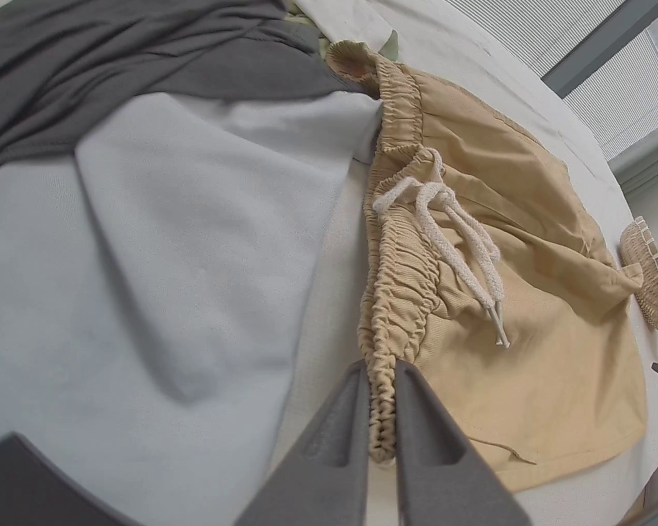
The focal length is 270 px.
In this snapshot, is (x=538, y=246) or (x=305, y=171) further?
(x=538, y=246)

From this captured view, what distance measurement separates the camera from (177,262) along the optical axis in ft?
0.328

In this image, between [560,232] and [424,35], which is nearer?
[560,232]

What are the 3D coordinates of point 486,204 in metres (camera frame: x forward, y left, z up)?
(0.169, -0.114, 0.041)

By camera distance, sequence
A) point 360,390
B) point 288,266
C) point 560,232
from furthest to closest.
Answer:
point 560,232 → point 288,266 → point 360,390

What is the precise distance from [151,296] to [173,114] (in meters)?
0.080

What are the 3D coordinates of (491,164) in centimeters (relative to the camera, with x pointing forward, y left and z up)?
(15.6, -11.3, 6.8)

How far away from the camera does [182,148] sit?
0.105 metres

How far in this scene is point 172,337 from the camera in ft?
0.313

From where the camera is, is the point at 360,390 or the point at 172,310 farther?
the point at 172,310

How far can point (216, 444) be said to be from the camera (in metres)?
0.093

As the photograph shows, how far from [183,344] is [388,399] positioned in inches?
3.00

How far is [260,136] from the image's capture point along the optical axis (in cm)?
13.3

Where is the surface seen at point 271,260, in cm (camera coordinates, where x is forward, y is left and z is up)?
(12.2, 2.6, 0.1)

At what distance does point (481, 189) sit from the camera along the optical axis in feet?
0.537

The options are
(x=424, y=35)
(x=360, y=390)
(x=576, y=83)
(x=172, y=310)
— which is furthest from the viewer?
(x=576, y=83)

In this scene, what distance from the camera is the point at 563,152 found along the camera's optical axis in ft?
1.307

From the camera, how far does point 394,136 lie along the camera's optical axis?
5.77 inches

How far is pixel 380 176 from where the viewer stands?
0.152 metres

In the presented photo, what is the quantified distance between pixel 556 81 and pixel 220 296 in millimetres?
1603

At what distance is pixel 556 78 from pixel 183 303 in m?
1.627

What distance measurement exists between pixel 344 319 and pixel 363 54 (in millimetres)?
187

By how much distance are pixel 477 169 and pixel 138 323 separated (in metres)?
0.206
